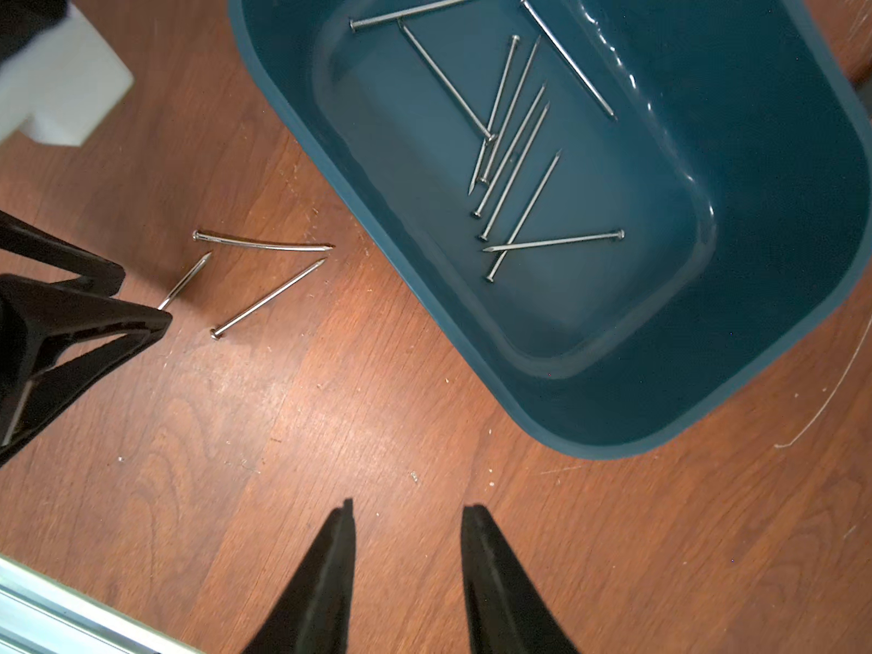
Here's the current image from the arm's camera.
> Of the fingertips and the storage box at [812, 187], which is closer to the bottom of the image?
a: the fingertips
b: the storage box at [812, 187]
a
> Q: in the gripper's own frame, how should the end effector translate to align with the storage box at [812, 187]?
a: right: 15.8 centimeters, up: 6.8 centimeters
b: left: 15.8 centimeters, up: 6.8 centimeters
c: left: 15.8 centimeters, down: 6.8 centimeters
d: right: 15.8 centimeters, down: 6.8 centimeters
a
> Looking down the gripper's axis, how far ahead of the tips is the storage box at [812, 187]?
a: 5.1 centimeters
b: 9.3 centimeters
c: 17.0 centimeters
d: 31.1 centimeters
b
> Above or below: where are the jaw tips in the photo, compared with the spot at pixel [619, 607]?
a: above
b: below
a
